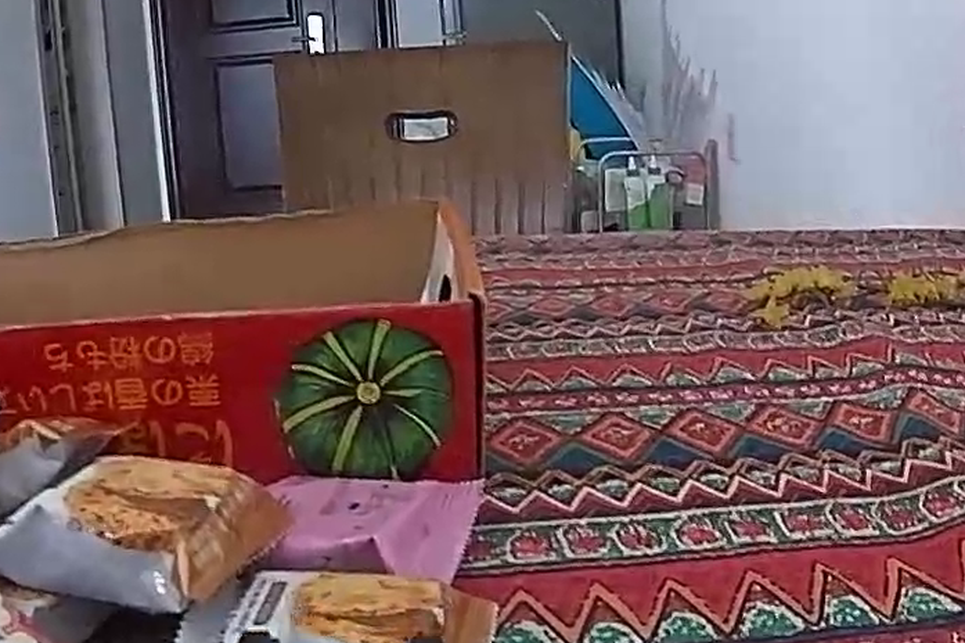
depth from camera for the box at pixel (309,338)
Reply in plain English.
Answer: 13.0 in.
how far away is the cracker packet at pixel (140,532) from the camera in this shot
Reply in plain English.
Answer: I'd estimate 9.4 in.
If I drew a straight line from the box at pixel (309,338) to the cracker packet at pixel (140,532), how long would it be? Reply in plain English.
Answer: It comes to 4.4 in.
